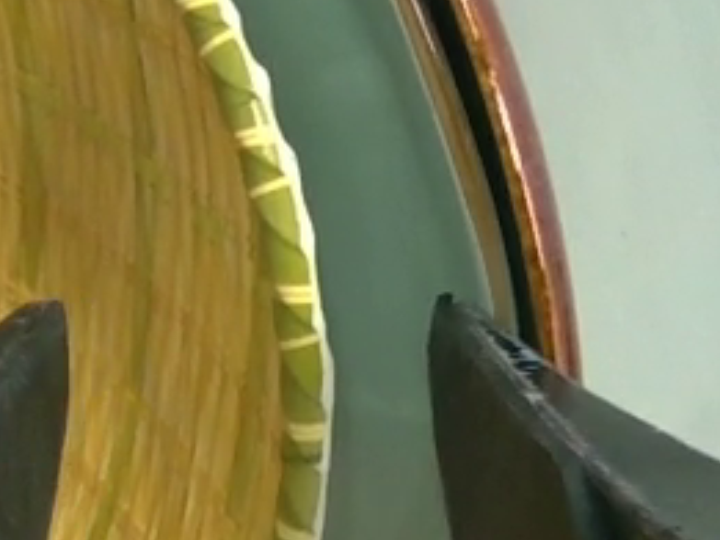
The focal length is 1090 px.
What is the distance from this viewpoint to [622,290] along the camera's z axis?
198mm

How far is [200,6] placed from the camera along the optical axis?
150 mm

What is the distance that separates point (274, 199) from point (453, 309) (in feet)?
0.094

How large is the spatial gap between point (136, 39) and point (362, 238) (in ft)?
0.175

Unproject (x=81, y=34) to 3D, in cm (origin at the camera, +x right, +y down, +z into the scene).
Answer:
(-4.9, -4.2, 18.7)

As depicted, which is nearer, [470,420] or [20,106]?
[470,420]

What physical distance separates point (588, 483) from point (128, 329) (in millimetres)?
131

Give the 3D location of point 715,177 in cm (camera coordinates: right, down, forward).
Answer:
(5.5, -1.5, 17.5)

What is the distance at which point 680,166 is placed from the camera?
180mm

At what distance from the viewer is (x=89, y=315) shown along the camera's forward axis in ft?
0.705

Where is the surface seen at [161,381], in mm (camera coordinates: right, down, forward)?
(-36, 20, 197)

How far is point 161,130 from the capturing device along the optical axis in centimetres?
17.3

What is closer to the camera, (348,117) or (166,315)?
(348,117)

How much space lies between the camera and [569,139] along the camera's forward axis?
0.197 m

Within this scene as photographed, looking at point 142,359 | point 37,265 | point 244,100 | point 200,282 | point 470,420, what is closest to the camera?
point 470,420

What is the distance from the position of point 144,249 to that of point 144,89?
31 millimetres

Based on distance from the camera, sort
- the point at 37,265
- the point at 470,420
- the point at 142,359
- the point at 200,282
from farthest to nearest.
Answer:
the point at 37,265 → the point at 142,359 → the point at 200,282 → the point at 470,420

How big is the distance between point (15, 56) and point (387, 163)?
104mm

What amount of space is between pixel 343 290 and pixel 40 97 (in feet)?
0.296

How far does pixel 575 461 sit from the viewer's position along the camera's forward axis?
0.304ft

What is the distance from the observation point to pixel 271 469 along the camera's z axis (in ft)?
0.550

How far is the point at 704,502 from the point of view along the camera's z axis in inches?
3.30

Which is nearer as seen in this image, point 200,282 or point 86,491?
point 200,282
